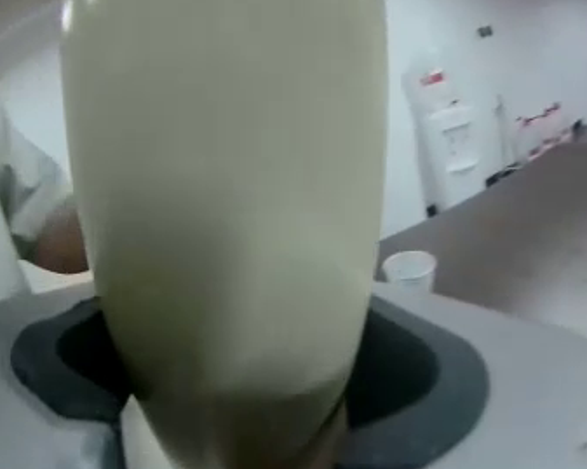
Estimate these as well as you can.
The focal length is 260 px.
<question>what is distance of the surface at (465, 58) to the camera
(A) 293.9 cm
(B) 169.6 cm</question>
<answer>(B)</answer>
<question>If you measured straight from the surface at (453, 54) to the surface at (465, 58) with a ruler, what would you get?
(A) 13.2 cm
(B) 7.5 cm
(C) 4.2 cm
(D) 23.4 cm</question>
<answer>(A)</answer>
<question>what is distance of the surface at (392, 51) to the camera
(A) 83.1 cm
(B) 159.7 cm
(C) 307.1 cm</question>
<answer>(B)</answer>
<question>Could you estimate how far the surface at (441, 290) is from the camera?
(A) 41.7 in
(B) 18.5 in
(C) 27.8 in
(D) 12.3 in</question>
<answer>(B)</answer>
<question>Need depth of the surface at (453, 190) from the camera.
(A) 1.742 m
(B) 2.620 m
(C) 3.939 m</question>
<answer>(A)</answer>
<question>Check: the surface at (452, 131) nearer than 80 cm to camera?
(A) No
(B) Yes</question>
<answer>(A)</answer>
